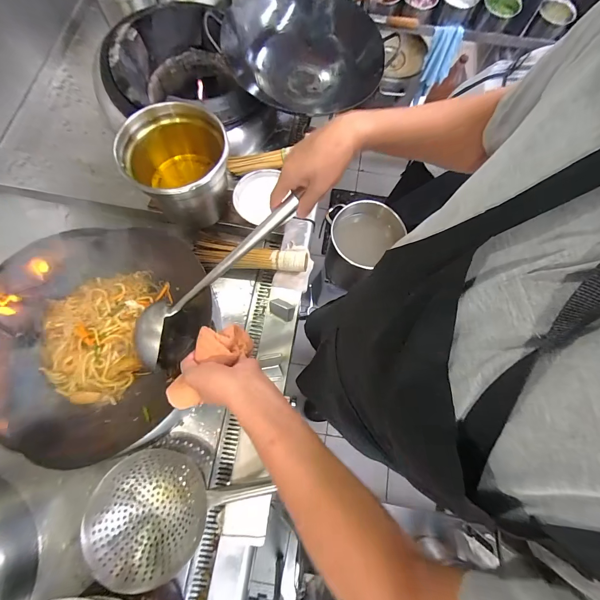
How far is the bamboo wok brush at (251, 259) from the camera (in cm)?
77.1
